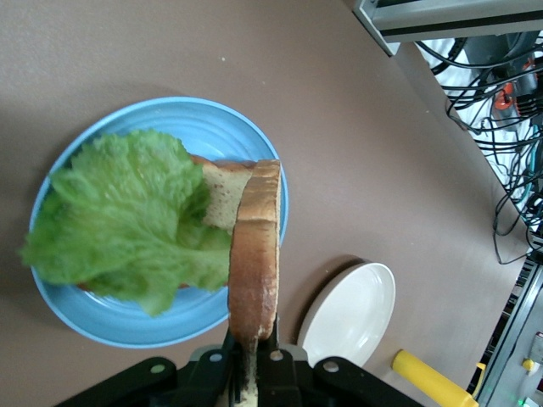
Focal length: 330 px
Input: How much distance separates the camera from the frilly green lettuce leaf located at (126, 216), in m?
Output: 0.212 m
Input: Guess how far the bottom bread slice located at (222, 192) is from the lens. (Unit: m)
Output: 0.267 m
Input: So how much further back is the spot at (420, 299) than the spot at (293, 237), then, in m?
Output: 0.297 m
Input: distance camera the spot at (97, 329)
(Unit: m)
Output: 0.244 m
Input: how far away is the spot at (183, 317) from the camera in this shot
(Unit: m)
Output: 0.292 m
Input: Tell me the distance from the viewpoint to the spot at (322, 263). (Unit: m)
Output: 0.427 m
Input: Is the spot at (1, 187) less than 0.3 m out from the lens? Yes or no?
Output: Yes
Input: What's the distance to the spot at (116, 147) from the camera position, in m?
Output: 0.210 m
